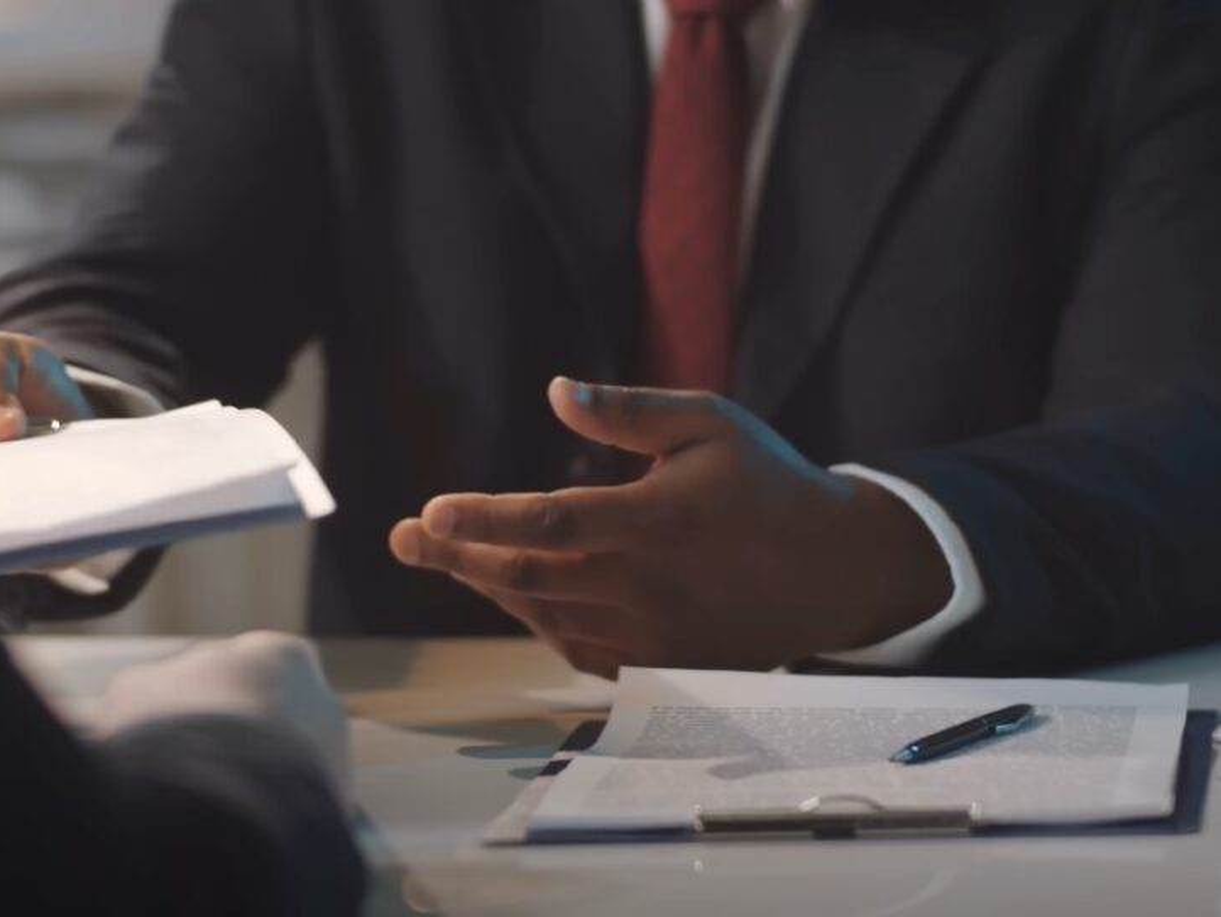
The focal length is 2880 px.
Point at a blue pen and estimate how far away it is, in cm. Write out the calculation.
Position in the image: (964, 735)
Opposite edges: (890, 760), (1035, 709)
Apparent size = sqrt((1035 - 890)**2 + (760 - 709)**2) = 154 px
Physical size ~ 6.8 cm
Depth = focal length * physical size / apparent size = 2880 * 6.8 / 154 = 127.2 cm
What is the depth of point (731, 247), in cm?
186.3
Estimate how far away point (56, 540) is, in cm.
116.0
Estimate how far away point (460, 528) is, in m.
1.361
